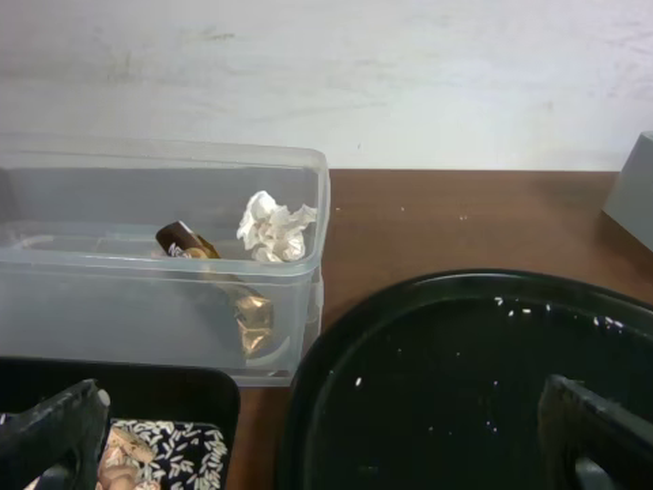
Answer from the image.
Q1. So how much further back is point <210, 48> than point <460, 364>, then?
A1. Roughly 0.203 metres.

Q2. How far does the camera sit from point <129, 95>?
A2. Roughly 0.554 metres.

Q3. Work out how far point <127, 19> is from the camera's viewpoint.
A3. Roughly 0.510 metres.

Q4. How far back from the lens is point <147, 272>?
A4. Roughly 0.244 metres.

Q5. Find the real distance, not the image one, between point <210, 48> and point <147, 272>.
A5. Roughly 0.388 metres.

Q6. Need depth of point <453, 60> from the camera.
A6. Roughly 0.573 metres.

Q7. From where this photo was taken, how far away is point <91, 426>?
A7. Roughly 0.089 metres.

